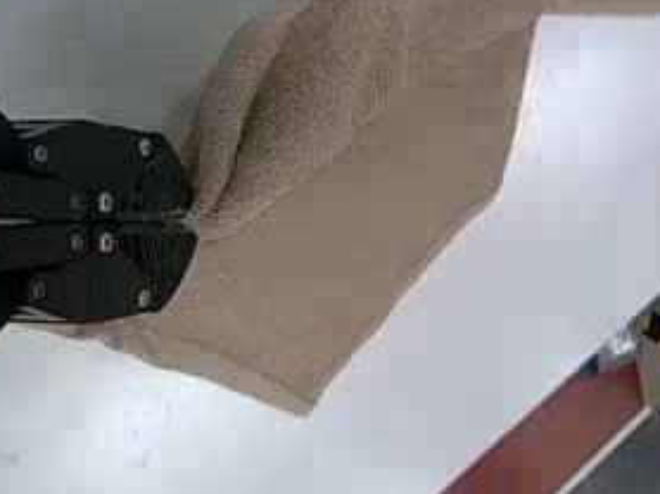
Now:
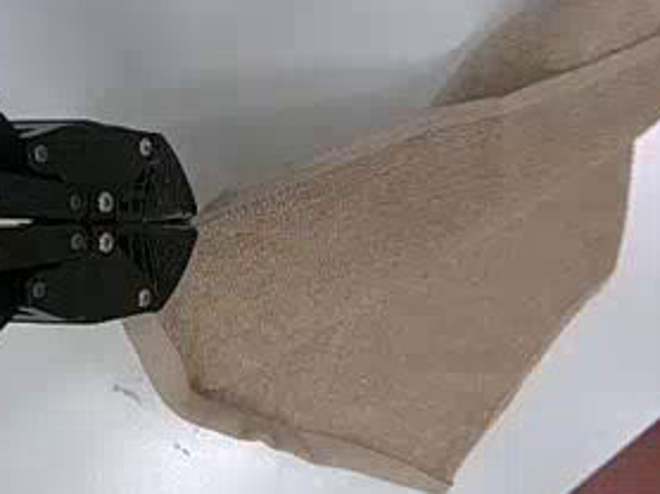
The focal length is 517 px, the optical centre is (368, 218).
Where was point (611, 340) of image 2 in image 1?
[491, 347]
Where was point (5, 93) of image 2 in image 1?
out of view
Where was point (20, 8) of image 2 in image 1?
out of view
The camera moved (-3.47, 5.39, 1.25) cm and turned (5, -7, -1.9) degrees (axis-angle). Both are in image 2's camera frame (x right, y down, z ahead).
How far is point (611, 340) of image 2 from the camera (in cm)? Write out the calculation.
In image 1: (491, 347)
Lens distortion: small
Corrected for the turn = (491, 347) rotated by (-5, 7, 1.9) degrees = (559, 408)
Disparity in y = 408 - 340 = 68 px
Pixels from centre = 408 - 218 = 190 px
Depth = (focal length × move down - pixels from centre × move ahead) / disparity = (517 × 5.39 - 190 × 1.25) / 68 = (2786.63 - 237.5) / 68 = 2549.13 / 68 = 37.5 cm
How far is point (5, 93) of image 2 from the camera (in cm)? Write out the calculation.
In image 1: out of view, so can't triangulate
Depth by eye ≈ 19.9 cm
